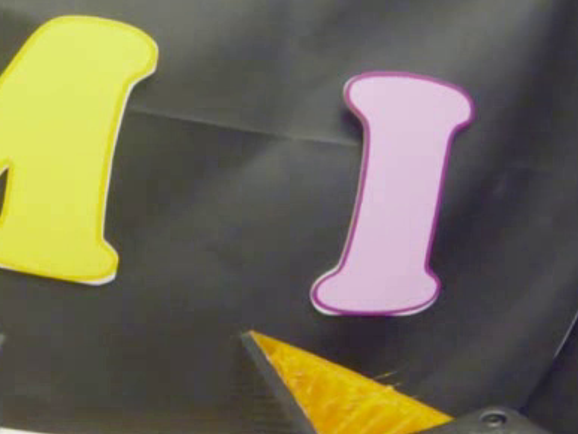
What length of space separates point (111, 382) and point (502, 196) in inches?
20.39

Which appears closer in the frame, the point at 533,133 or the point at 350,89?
the point at 350,89

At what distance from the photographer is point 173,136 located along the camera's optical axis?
43.0 centimetres

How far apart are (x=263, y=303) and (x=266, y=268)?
4.2cm

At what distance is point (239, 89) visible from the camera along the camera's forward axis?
442mm

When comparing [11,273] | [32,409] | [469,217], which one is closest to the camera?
[11,273]

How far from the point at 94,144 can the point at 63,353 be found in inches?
10.08

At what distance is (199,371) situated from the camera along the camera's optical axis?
19.46 inches

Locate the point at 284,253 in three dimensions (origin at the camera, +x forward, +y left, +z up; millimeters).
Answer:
(482, 3, -41)

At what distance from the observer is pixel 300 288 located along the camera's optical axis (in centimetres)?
49.4

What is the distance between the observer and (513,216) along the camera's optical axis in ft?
1.931

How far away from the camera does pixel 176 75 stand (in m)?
0.419

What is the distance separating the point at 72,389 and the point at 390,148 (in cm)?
44.3

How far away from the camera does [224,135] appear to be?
0.445 metres

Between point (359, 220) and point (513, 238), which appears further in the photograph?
point (513, 238)

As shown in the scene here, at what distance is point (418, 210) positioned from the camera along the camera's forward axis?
0.506 metres

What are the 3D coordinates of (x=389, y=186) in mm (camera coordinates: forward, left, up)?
(492, -105, 32)

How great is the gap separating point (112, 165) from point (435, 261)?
37.5cm

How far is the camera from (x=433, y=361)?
2.028 ft

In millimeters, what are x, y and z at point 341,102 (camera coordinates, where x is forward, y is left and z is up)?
(472, -57, 126)

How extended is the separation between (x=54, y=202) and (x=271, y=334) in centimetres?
27.1

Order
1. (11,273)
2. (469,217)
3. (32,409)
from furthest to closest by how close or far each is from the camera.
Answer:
(469,217), (32,409), (11,273)
